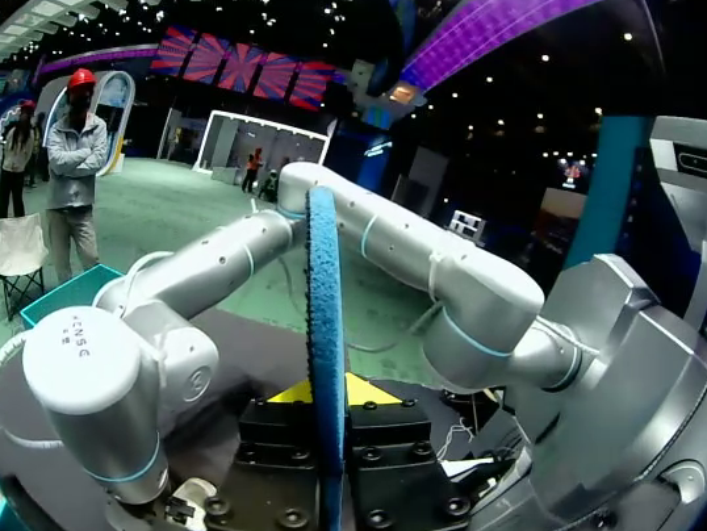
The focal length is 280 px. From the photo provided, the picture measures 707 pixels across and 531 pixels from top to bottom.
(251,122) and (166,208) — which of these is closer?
(166,208)

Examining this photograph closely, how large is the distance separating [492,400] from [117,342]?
2.228m

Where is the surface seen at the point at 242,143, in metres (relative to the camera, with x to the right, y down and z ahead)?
(-2.876, -3.199, 6.376)

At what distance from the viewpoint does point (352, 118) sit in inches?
242.17

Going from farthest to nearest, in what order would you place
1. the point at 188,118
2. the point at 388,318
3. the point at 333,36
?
the point at 188,118
the point at 333,36
the point at 388,318

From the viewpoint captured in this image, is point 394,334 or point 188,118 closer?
point 394,334

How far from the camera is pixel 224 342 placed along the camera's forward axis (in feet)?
2.591

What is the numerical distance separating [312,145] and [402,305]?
4.772 metres

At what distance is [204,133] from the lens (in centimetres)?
605.7

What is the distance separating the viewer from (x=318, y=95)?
5.948 m

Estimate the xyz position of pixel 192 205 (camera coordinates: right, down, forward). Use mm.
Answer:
(-3074, -1170, 4617)

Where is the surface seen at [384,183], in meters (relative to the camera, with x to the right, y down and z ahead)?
(0.746, -1.981, 6.493)

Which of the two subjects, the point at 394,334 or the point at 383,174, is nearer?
the point at 394,334

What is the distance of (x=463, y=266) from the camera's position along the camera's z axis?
0.325 metres

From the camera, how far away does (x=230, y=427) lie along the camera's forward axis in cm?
51.6

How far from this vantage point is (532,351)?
1.093 ft

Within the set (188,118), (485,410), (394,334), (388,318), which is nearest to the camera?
(485,410)

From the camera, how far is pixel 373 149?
6329 mm

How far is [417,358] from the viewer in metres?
2.569

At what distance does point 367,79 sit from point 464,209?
3930 mm

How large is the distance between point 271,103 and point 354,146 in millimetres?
2431

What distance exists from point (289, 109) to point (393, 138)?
8.807 feet

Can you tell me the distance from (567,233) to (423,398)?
12.138 feet
